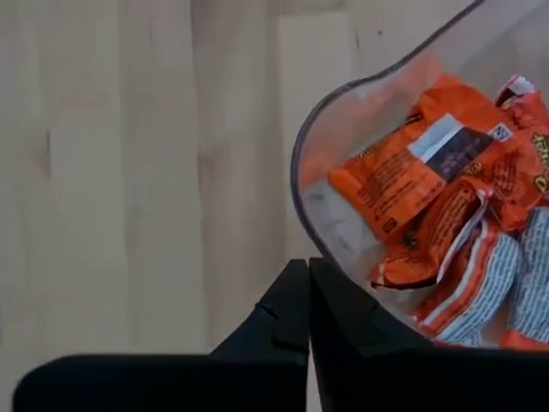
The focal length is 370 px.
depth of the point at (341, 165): 21 centimetres
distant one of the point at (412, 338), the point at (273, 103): The point at (273, 103)
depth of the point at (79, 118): 22 centimetres
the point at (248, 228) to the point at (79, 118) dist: 12 centimetres
